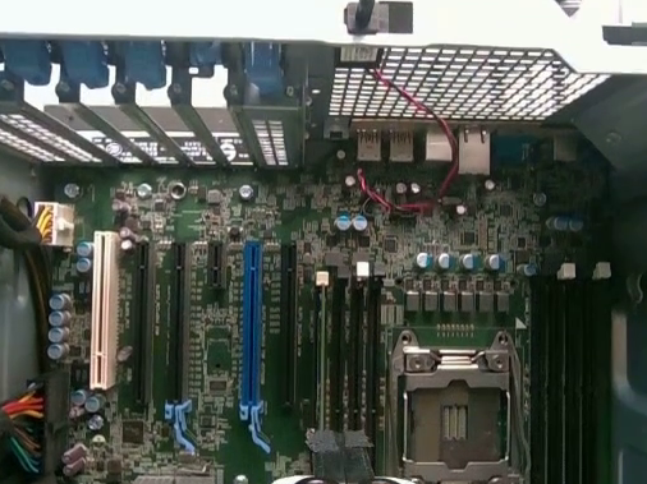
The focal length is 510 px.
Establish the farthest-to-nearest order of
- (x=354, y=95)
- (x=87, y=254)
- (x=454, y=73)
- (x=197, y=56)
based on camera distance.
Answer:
1. (x=87, y=254)
2. (x=354, y=95)
3. (x=454, y=73)
4. (x=197, y=56)

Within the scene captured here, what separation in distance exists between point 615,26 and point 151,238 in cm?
24.0

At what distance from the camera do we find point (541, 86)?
216 mm

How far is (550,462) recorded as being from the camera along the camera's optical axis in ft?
0.93

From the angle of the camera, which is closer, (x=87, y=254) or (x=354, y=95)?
(x=354, y=95)

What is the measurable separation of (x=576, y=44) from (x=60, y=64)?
0.570 ft

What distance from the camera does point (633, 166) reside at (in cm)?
24.2

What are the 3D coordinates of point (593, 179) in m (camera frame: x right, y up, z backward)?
(0.161, 0.037, -0.302)

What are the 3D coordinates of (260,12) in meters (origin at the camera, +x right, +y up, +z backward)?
(-0.018, 0.065, -0.144)

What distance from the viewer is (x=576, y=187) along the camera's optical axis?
30.1 centimetres

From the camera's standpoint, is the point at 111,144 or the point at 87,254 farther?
the point at 87,254

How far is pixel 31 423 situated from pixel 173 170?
0.15 metres

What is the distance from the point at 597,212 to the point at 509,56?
0.508ft

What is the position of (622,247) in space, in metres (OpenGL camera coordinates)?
(0.169, -0.003, -0.286)

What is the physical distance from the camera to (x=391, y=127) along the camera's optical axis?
0.891 feet

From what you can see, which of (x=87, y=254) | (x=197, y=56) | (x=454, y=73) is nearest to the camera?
(x=197, y=56)

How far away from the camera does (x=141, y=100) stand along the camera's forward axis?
7.35 inches

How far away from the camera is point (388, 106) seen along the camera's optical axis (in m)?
0.24

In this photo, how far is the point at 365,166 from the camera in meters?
0.29

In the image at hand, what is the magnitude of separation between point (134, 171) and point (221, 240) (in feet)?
0.21

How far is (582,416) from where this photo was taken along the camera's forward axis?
11.33 inches

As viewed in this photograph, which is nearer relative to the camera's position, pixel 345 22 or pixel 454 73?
pixel 345 22

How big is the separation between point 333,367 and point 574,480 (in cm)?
15.3
